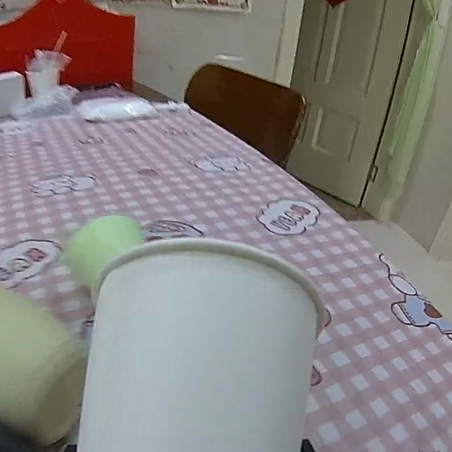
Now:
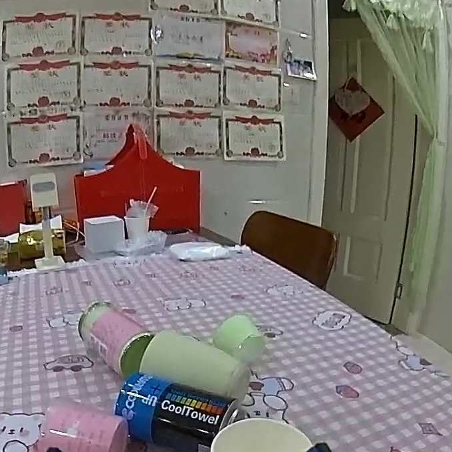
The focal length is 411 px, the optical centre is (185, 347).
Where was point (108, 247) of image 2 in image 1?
[2, 110]
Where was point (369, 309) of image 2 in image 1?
[336, 186]
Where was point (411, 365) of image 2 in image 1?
[412, 315]
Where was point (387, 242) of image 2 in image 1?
[365, 120]
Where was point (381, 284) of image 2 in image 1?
[354, 163]
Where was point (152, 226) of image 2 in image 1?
[63, 81]
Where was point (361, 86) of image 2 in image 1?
out of view
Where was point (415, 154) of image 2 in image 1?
[408, 32]
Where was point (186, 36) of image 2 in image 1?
out of view
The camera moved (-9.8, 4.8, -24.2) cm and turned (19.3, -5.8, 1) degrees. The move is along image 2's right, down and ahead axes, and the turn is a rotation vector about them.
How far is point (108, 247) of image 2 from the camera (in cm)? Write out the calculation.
Same point in image 1: (2, 110)
Lens distortion: too large to triangulate
Estimated depth ≈ 109.7 cm
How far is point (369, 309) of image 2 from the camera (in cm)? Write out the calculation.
Same point in image 1: (336, 186)
Lens distortion: too large to triangulate
Estimated depth ≈ 250.4 cm
